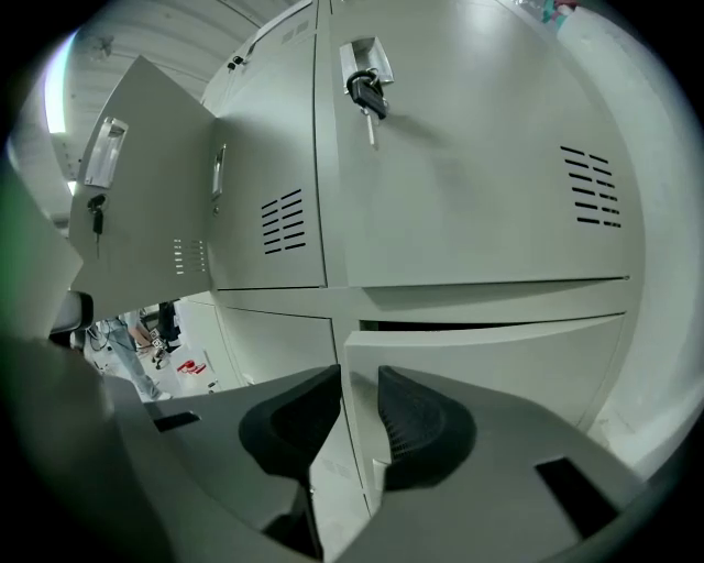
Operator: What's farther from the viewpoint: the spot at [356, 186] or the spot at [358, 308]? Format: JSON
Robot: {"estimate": "spot at [358, 308]"}
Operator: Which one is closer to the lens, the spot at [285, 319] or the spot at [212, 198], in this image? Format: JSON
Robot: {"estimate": "spot at [285, 319]"}
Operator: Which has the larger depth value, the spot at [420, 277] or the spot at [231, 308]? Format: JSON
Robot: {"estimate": "spot at [231, 308]"}
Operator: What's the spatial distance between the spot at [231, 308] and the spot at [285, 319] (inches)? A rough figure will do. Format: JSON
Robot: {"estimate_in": 6}
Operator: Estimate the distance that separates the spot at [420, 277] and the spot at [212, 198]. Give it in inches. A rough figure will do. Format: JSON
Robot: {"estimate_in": 15}
